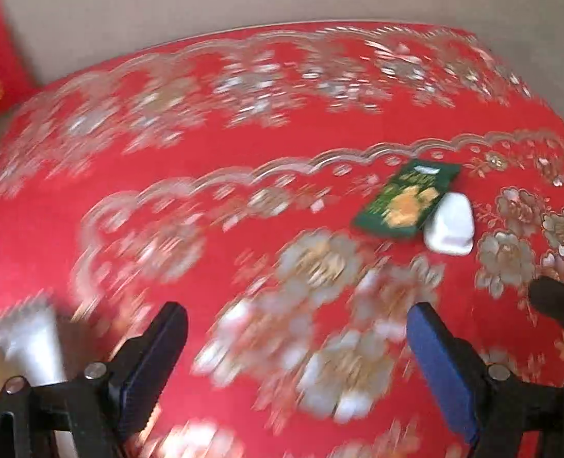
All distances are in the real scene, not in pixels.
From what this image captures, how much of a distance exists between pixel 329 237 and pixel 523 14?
72.9 cm

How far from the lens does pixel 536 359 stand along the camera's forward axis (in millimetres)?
166

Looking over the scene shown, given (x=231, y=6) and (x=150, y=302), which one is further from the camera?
(x=231, y=6)

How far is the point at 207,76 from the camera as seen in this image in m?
0.344

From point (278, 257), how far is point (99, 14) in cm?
45.4

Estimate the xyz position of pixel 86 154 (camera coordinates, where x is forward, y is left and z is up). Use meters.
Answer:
(0.283, 0.207, 0.077)

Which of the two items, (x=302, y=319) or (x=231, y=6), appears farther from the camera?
(x=231, y=6)

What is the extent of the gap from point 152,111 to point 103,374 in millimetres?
311

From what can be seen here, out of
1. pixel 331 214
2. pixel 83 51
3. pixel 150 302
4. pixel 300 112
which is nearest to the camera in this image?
pixel 150 302

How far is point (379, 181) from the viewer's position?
254 mm

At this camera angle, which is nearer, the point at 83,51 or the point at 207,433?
the point at 207,433

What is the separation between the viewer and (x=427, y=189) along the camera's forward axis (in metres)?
0.220

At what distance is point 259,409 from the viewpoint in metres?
0.167

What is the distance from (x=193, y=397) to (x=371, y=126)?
0.276 m

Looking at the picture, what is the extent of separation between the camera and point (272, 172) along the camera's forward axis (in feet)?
0.854

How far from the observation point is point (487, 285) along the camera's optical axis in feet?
0.661

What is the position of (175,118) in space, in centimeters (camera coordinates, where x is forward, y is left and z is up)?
(30.3, 11.2, 11.4)

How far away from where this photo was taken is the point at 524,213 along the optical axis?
234 mm

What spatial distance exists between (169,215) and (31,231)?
0.506 ft

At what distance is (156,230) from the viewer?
233 millimetres

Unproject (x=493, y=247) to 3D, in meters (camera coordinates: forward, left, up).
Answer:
(0.219, -0.173, -0.016)

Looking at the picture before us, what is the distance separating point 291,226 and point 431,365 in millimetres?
158

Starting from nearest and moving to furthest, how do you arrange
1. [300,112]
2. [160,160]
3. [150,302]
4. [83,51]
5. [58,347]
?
[58,347] → [150,302] → [160,160] → [300,112] → [83,51]
